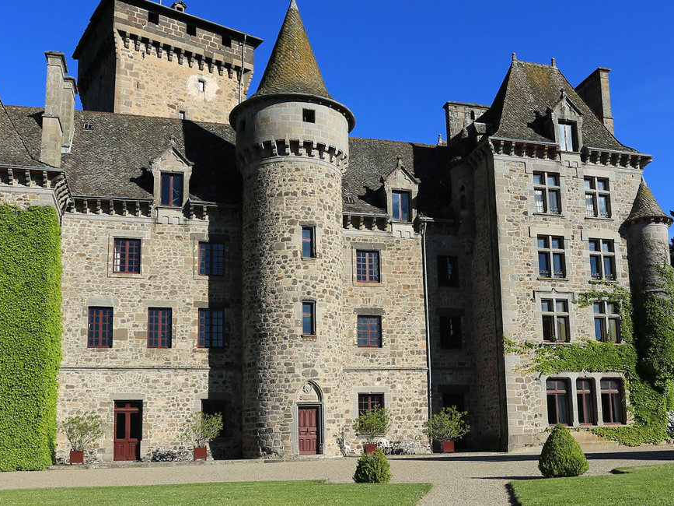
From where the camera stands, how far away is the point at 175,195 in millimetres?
29557

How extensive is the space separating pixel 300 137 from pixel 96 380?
990 cm

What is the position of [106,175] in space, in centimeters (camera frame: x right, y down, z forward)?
(-761, -257, 2965)

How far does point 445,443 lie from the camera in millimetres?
28554

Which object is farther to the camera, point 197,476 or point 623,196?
point 623,196

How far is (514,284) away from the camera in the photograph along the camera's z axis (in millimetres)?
29280

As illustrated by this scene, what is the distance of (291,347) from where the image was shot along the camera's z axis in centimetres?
2720

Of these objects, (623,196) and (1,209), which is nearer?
(1,209)

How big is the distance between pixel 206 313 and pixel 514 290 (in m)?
10.3

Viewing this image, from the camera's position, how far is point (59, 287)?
2754 cm

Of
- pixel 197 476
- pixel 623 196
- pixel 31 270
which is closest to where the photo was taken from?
pixel 197 476

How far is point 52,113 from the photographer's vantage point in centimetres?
2955

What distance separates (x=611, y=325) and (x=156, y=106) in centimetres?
2068

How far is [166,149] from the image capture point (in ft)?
98.5

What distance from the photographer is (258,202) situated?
93.2 feet

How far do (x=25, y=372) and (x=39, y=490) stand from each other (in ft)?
27.7

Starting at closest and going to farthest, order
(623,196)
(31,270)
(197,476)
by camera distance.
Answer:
(197,476) < (31,270) < (623,196)

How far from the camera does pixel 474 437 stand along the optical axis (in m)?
29.9

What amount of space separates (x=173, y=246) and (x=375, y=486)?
1451cm

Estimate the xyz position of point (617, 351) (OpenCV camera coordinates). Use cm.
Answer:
(974, 341, 2983)

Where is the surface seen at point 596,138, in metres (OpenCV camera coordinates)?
(9.62, -4.22, 31.91)

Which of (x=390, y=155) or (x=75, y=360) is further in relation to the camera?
(x=390, y=155)

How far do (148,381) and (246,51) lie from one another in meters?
18.4
